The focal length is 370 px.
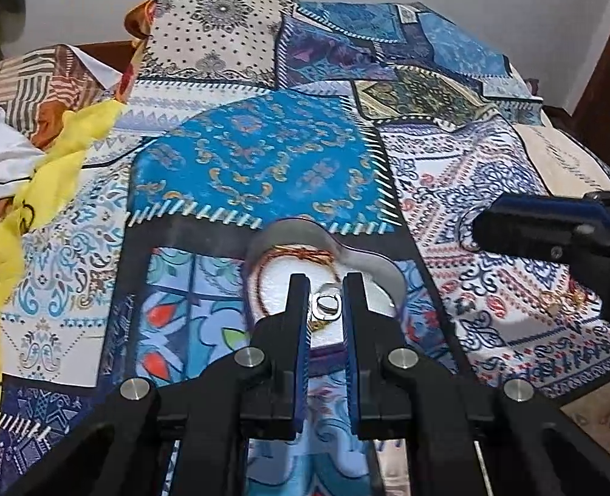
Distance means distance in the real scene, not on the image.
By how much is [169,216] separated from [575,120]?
2439mm

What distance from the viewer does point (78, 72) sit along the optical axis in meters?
0.72

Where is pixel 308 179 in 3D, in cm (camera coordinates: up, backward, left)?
(5.8, -31.4, -0.3)

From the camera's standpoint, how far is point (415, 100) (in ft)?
1.54

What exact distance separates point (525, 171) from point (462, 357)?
0.21m

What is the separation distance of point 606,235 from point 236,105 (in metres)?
0.35

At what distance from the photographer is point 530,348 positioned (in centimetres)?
18.7

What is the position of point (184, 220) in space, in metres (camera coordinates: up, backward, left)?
(0.018, -0.256, 0.086)

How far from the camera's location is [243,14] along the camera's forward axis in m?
0.53

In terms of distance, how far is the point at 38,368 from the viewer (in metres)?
0.21

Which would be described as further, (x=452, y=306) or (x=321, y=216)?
(x=321, y=216)

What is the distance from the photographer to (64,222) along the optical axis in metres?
0.25

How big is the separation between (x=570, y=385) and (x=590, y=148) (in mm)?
2209

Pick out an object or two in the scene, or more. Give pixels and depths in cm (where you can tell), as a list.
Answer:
- red-gold bracelet (293, 251)
- small silver ring (325, 304)
- purple heart-shaped tin (375, 273): 23.6 cm

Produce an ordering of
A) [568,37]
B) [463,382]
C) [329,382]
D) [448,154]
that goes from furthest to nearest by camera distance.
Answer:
[568,37], [448,154], [329,382], [463,382]

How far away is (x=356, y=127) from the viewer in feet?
1.23

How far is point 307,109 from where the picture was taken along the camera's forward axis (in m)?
0.42
